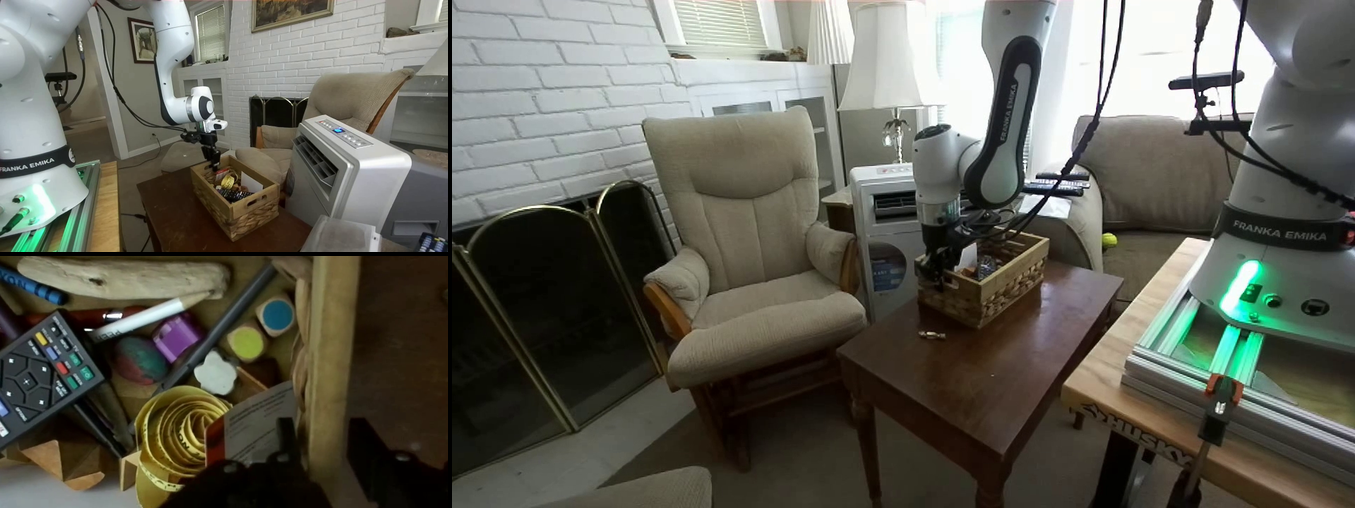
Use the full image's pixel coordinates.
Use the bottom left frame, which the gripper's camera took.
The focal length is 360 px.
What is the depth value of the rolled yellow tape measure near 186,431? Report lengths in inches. ~8.8 inches
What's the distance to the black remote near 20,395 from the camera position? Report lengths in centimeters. ~22.6 centimeters
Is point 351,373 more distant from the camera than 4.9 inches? yes
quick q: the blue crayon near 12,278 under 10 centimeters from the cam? no
